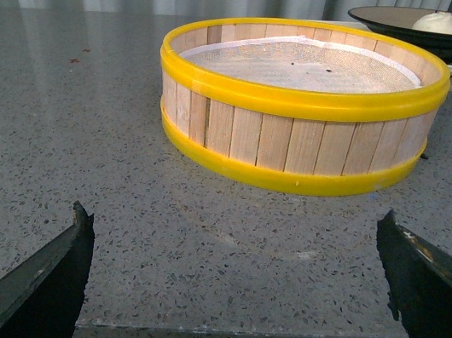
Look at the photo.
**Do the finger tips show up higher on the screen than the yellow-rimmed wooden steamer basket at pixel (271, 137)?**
No.

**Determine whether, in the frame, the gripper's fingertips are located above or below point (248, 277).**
Above.

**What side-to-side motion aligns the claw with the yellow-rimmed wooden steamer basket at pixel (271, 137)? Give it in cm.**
Right 3.2 cm.

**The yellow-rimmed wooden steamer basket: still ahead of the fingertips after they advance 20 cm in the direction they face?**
No.

